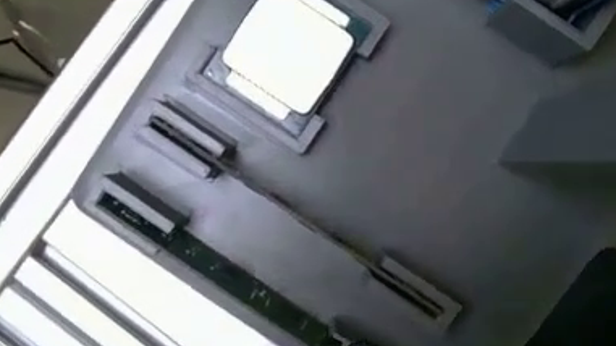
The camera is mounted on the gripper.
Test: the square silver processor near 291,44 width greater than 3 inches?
No.
